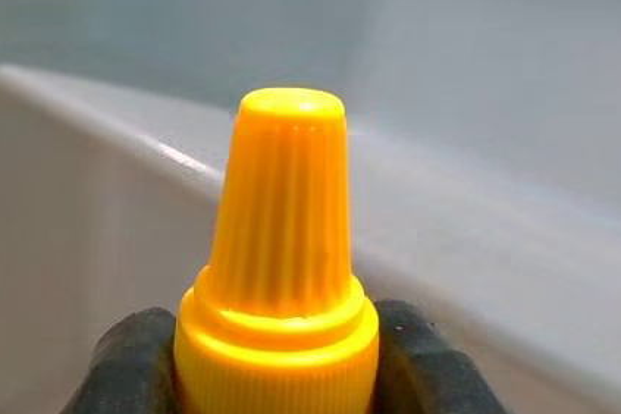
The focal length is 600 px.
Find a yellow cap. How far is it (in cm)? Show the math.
Location: (276, 347)
Edge pixels: (188, 290), (363, 290)
Apparent size = 363 − 188 = 175 px
True size ≈ 2.2 cm
Distance from the camera = focal length × true size / apparent size = 600 × 2.2 / 175 = 7.5 cm
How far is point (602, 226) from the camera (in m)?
0.166
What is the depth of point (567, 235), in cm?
16.5
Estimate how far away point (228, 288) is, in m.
0.072
